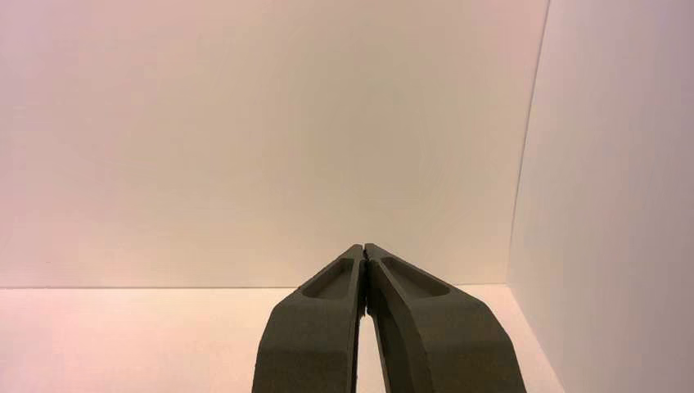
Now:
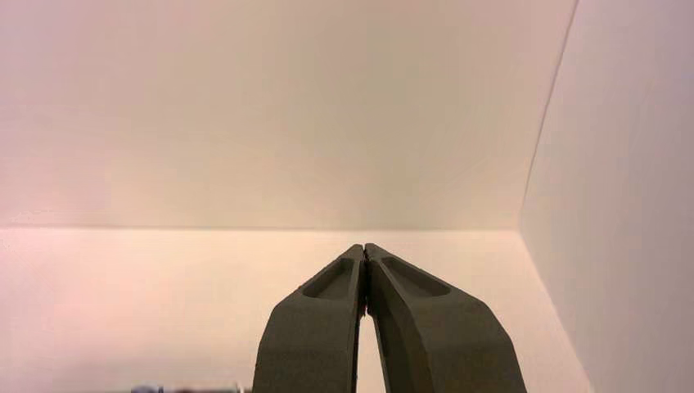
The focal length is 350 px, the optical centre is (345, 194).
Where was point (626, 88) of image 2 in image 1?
[584, 145]
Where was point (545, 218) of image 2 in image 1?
[530, 268]
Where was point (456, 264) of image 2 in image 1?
hidden
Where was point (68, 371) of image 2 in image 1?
out of view
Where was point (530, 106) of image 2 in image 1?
[505, 164]
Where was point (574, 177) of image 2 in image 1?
[551, 227]
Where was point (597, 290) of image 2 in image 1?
[586, 338]
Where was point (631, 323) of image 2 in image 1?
[622, 371]
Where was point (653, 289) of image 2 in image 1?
[635, 333]
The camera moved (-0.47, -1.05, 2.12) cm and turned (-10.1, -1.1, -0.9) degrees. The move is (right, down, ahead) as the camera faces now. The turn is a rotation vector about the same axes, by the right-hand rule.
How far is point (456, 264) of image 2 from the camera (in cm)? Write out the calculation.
Match in image 1: hidden, so can't triangulate
Depth by eye ~ 53.9 cm
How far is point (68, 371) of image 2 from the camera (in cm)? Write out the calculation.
Match in image 1: out of view, so can't triangulate
Depth by eye ~ 42.7 cm
